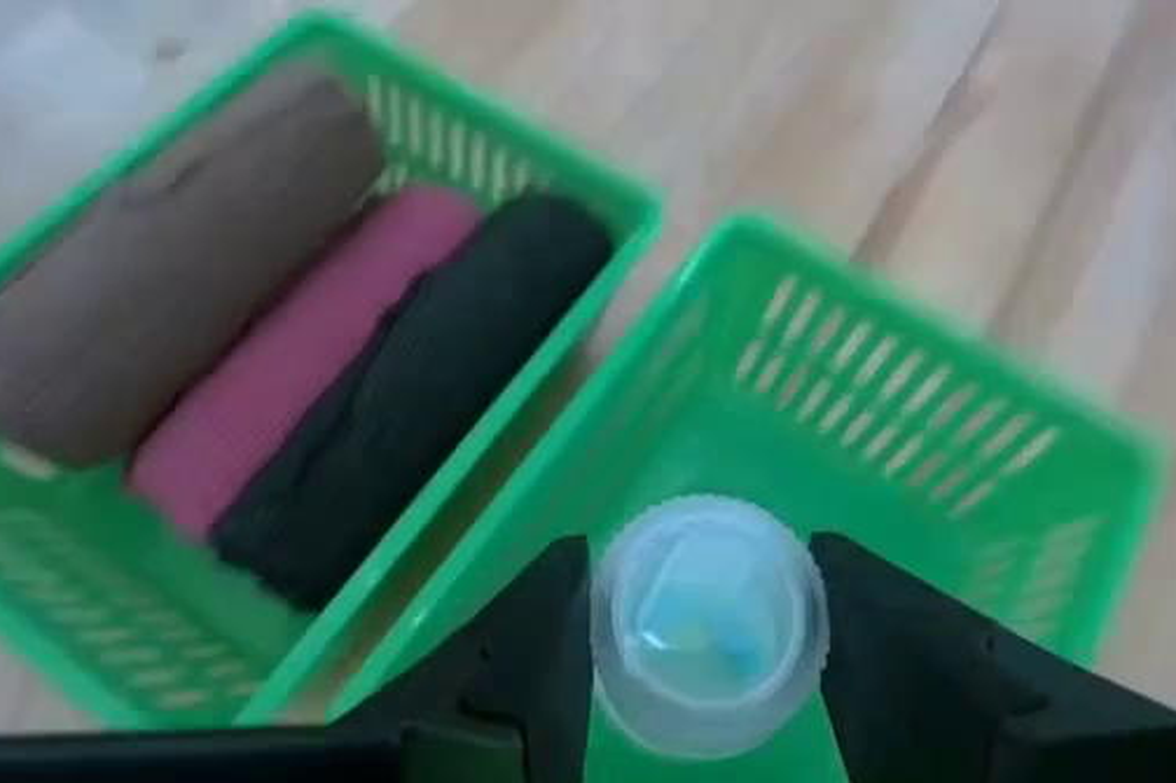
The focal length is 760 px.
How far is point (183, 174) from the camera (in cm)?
17.4
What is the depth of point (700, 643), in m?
0.10
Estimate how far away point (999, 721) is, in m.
0.06
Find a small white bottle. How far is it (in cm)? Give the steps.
Position in the image: (707, 625)
Edge pixels: (709, 496), (709, 758)
Size in the image = 758 - 496 = 262 px
Actual size ≈ 3.4 cm
Distance = focal length · actual size / size in the image = 760 · 3.4 / 262 = 9.9 cm
